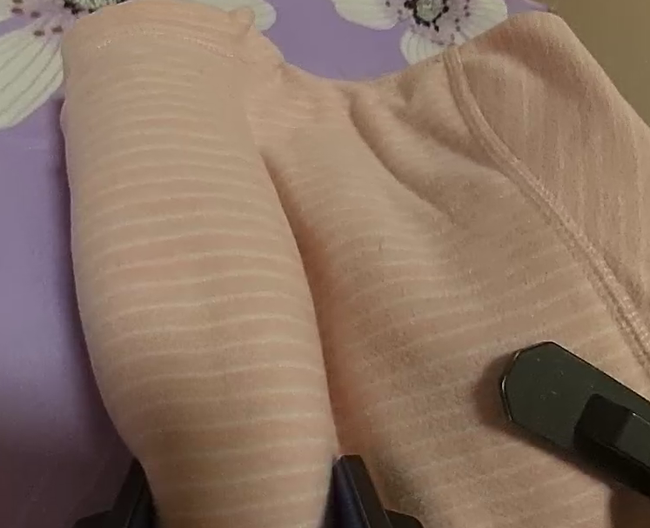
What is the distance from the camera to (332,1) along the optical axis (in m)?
0.403

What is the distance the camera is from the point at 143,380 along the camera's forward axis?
0.370ft

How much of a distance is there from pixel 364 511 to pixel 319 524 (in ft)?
0.052

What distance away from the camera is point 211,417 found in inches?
4.28

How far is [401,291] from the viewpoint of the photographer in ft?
0.520

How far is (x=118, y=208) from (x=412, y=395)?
9.5cm

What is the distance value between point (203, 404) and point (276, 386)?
1.7cm

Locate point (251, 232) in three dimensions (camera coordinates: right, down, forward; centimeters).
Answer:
(-1.9, -0.8, 13.7)

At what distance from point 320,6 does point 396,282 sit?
1.006 feet

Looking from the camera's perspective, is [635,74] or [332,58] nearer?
[332,58]

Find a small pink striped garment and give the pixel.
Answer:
(344, 260)

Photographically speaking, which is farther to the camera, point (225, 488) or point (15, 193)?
point (15, 193)

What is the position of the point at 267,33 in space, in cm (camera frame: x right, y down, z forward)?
(-3.3, -14.8, 32.0)

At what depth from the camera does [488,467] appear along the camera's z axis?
0.137 m

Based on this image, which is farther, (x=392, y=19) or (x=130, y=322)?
(x=392, y=19)

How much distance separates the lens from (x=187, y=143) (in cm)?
14.6

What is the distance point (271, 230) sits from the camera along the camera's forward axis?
0.143 metres

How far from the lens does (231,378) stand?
114 millimetres
